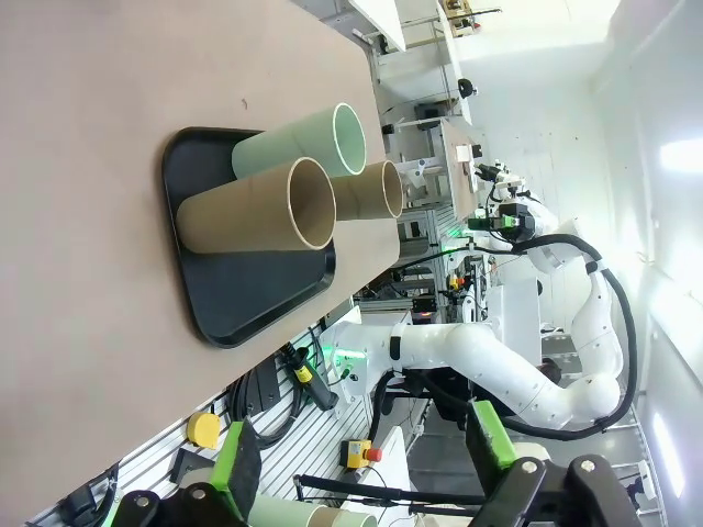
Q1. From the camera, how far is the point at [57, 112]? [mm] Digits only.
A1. 268

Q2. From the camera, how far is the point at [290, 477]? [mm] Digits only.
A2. 768

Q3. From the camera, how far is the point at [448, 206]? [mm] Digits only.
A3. 2736

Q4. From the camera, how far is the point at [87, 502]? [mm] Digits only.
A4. 340

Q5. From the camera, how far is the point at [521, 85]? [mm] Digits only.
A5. 4131

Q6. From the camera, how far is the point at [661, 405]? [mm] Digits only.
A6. 2898

